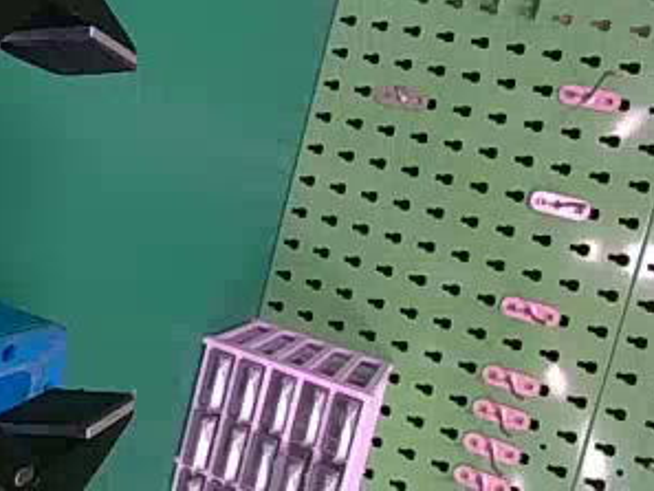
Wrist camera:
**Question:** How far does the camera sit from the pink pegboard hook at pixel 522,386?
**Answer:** 65.0 cm.

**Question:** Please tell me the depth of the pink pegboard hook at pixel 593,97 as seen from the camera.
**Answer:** 63.2 cm.

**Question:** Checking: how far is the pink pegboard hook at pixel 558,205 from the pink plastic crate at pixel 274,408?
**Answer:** 45.3 cm.

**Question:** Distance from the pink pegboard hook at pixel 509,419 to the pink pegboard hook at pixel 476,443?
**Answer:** 5.9 cm.

